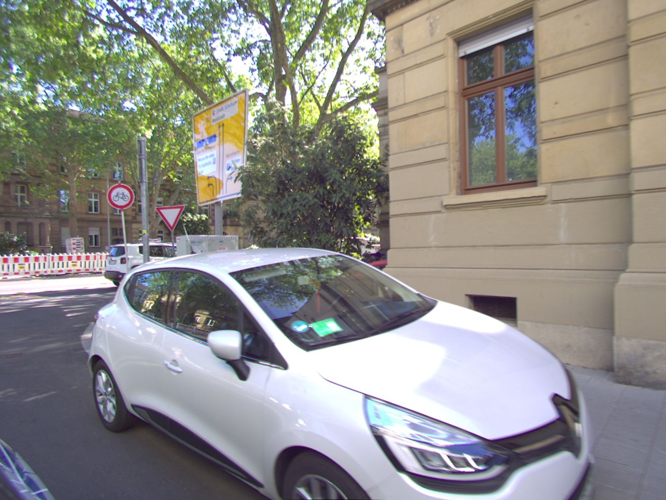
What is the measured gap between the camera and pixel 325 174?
711 centimetres

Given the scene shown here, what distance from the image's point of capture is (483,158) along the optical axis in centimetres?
551

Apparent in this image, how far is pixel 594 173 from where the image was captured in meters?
4.34

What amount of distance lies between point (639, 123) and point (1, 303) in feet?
48.9

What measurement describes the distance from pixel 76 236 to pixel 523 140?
38756 mm

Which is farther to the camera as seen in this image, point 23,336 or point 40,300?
point 40,300

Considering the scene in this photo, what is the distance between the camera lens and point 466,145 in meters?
5.61

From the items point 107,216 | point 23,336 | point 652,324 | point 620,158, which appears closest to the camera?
point 652,324

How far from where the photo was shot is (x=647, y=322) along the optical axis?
3.70 metres

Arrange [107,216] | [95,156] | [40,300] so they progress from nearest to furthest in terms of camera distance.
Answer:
[40,300], [95,156], [107,216]

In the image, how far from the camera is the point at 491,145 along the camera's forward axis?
540 cm

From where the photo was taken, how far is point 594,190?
4294 mm

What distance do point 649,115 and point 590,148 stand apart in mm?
634

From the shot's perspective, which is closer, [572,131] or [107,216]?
[572,131]

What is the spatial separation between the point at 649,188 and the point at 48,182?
40459 mm

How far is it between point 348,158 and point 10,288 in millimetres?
16333

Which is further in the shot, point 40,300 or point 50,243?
point 50,243

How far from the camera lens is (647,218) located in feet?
12.5

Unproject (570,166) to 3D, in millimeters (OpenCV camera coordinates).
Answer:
(2585, -880, 4494)

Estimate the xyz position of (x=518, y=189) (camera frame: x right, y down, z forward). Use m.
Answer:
(2.16, -0.68, 4.80)

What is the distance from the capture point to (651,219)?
3.81 metres

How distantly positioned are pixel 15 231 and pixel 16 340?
37.5 metres

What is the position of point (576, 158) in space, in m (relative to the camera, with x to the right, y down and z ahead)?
(2.60, -0.95, 4.41)
